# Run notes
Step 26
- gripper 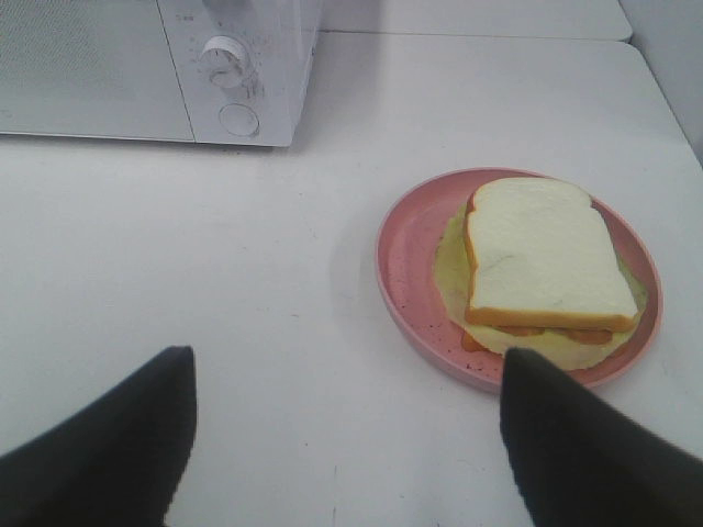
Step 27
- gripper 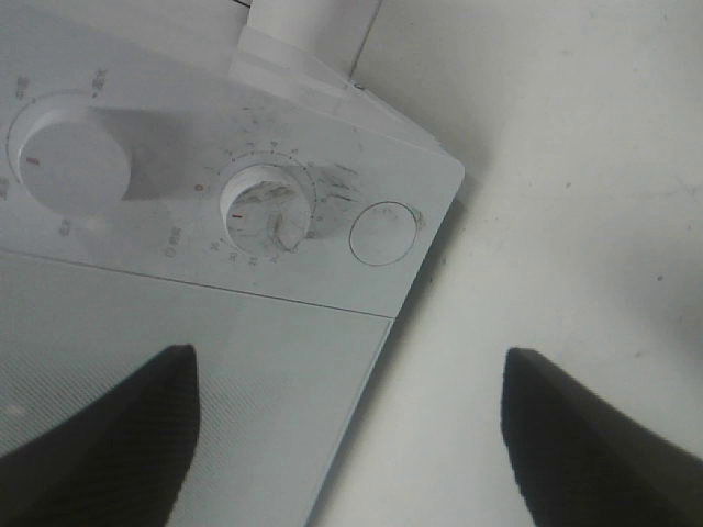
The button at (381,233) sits 15.6 centimeters from the gripper's fingertips.
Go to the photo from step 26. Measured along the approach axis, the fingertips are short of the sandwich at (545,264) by 25.0 centimeters.
